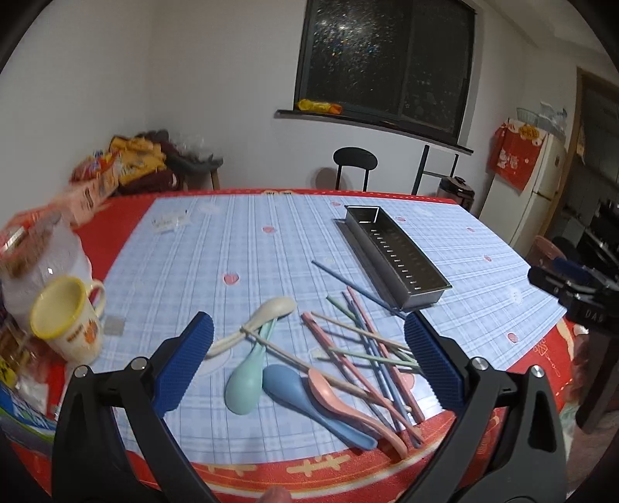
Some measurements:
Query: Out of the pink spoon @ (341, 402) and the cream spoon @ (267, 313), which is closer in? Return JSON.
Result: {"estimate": "pink spoon"}
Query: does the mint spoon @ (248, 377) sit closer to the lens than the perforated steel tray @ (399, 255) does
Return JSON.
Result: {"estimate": true}
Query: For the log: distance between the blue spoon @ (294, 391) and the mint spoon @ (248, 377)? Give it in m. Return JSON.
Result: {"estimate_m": 0.050}
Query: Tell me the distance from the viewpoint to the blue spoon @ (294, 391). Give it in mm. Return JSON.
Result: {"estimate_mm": 214}
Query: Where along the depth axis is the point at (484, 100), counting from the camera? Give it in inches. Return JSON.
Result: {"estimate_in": 49.8}
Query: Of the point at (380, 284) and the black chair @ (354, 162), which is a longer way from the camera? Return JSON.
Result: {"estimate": "black chair @ (354, 162)"}
